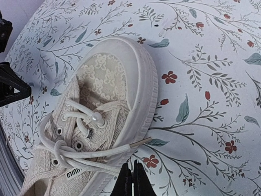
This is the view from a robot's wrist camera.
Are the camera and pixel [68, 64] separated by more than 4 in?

yes

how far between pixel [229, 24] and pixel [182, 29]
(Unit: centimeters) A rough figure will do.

7 cm

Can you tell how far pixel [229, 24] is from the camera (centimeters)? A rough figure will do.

15 cm

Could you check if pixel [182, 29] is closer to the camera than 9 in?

yes

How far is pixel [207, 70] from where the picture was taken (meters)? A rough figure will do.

0.14 m

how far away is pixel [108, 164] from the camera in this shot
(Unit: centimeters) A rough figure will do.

11 cm

